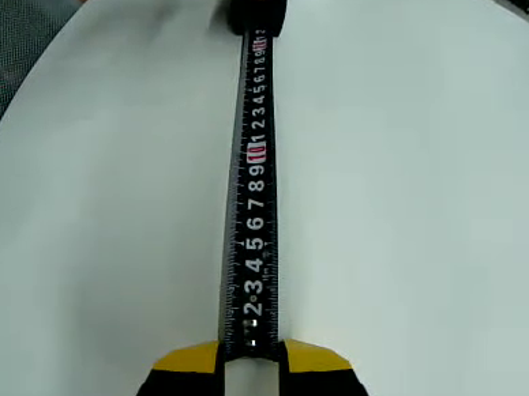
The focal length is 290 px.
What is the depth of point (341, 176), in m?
0.16
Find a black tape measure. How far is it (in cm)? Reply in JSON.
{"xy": [248, 327], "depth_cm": 11.2}
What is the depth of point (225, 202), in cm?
15.3
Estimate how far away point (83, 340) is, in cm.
12.3
